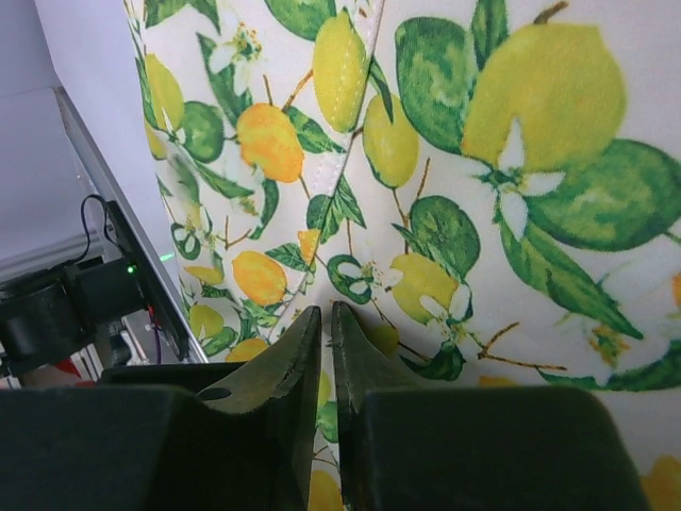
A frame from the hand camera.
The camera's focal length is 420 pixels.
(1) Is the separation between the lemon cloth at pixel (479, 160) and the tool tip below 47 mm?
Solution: No
